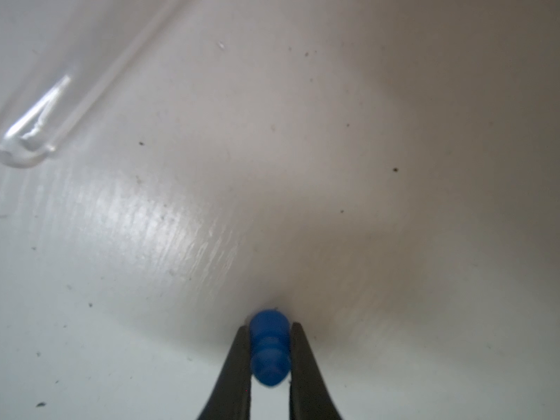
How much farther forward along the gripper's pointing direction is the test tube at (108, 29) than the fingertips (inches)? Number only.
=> 0.8
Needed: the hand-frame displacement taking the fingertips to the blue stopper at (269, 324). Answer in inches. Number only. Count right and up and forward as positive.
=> +0.1, +0.3, +0.0
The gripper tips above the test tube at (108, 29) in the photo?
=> no
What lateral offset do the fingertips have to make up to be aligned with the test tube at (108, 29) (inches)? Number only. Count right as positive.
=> -1.8
